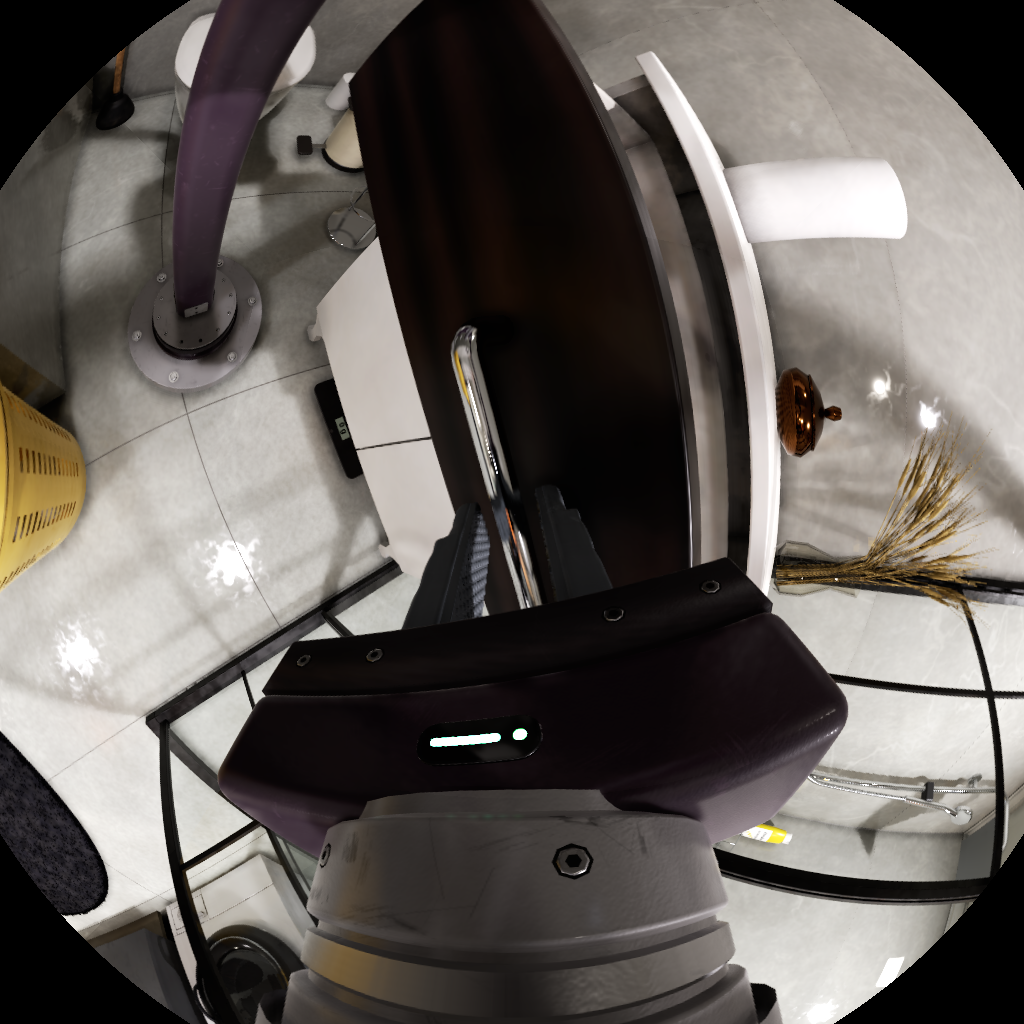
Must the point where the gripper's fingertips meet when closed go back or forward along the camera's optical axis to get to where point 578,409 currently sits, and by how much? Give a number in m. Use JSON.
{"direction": "back", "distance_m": 0.032}

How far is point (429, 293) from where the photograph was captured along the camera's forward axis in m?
0.18

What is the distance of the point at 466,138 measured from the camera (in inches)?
4.43

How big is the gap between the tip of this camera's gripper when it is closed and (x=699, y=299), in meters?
0.35

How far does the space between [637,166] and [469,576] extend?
48.6cm

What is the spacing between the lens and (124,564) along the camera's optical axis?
1.620ft

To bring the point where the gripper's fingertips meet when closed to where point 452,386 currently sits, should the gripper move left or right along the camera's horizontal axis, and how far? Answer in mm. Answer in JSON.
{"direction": "left", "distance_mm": 34}

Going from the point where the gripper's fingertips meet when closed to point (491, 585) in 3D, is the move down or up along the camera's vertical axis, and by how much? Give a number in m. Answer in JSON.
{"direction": "down", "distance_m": 0.052}

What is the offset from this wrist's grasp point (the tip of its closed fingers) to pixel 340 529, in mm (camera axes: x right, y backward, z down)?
(-476, -750, 47)

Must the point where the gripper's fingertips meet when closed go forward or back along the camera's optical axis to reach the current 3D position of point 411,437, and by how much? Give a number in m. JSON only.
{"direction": "forward", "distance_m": 0.435}

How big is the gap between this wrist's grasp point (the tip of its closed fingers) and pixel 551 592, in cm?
6.5

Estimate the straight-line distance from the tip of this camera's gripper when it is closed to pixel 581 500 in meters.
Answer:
0.04

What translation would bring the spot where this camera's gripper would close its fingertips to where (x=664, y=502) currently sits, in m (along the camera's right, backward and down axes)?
(0.065, 0.040, -0.006)

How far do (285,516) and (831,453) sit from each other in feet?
3.96

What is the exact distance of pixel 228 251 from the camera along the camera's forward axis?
0.57 m

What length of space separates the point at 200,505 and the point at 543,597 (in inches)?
34.97

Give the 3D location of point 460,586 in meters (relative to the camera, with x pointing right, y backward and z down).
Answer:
(-0.016, -0.114, 0.024)

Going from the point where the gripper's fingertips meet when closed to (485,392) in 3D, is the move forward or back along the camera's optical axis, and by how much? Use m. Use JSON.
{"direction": "back", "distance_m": 0.038}

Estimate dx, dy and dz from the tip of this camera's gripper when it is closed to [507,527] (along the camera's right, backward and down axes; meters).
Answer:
(-0.002, 0.017, 0.005)

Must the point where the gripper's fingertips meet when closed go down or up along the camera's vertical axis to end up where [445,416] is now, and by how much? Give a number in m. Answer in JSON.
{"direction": "up", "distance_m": 0.061}
